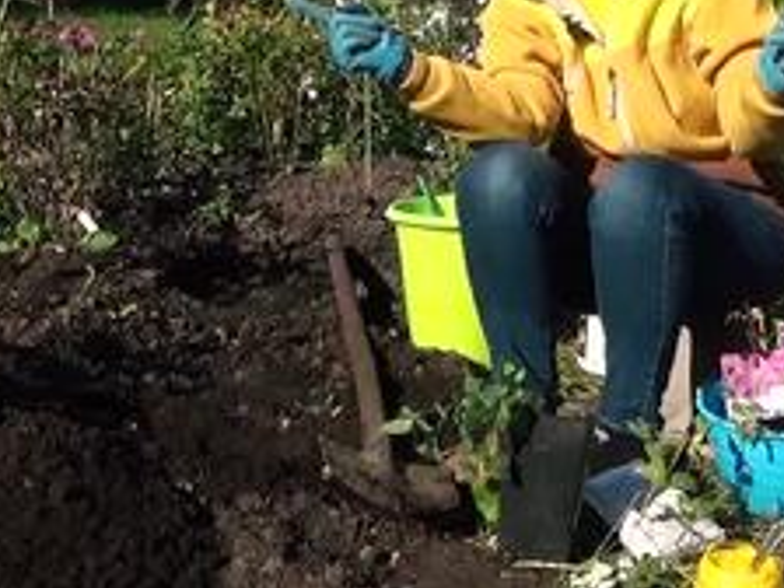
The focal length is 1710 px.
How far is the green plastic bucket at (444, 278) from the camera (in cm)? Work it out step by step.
Edges: (417, 194), (451, 355)
Actual span ~ 33.5 cm
Span in the image = sqrt((451 - 417)**2 + (355 - 194)**2) = 165 px
Depth = focal length * actual span / span in the image = 1710 * 33.5 / 165 = 347.2 cm
